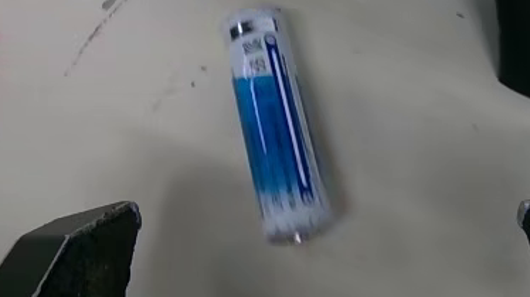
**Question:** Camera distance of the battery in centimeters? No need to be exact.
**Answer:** 12 centimeters

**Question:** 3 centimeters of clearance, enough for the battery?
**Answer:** Yes

